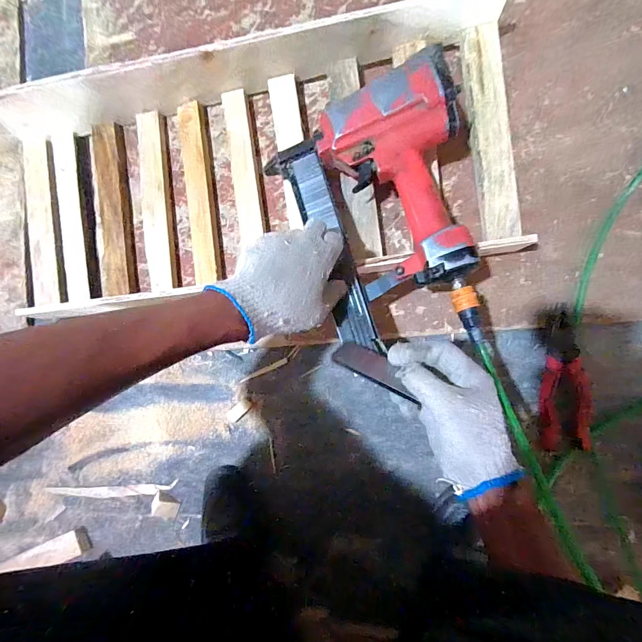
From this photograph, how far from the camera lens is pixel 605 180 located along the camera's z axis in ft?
1.45

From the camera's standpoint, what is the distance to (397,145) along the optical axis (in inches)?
15.60

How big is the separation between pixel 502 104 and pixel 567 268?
227 millimetres

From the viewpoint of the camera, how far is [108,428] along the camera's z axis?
54.3cm

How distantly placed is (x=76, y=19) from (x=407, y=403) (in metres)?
0.82

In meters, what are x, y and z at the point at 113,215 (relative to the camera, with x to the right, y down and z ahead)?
(-0.314, -0.156, 0.524)

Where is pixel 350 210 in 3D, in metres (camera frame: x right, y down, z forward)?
(0.040, -0.147, 0.464)

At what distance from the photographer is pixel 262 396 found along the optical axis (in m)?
0.51

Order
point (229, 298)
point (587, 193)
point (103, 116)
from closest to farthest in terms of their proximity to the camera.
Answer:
point (229, 298)
point (587, 193)
point (103, 116)

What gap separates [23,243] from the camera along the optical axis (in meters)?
0.57

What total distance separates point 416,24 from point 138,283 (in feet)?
1.71

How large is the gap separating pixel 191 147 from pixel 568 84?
0.53 metres

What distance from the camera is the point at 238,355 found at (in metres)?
0.52

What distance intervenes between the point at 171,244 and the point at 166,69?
222 millimetres

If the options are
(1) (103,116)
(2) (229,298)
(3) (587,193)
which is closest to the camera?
(2) (229,298)

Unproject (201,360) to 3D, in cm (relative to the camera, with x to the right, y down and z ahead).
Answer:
(-18.7, 6.5, 52.7)

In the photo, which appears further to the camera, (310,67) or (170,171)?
(170,171)

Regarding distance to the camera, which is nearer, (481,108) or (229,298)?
(229,298)

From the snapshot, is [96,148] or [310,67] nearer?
[310,67]

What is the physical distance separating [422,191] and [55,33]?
0.69m

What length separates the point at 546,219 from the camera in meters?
0.45

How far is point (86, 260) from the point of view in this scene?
21.15 inches

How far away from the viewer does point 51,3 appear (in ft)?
1.97
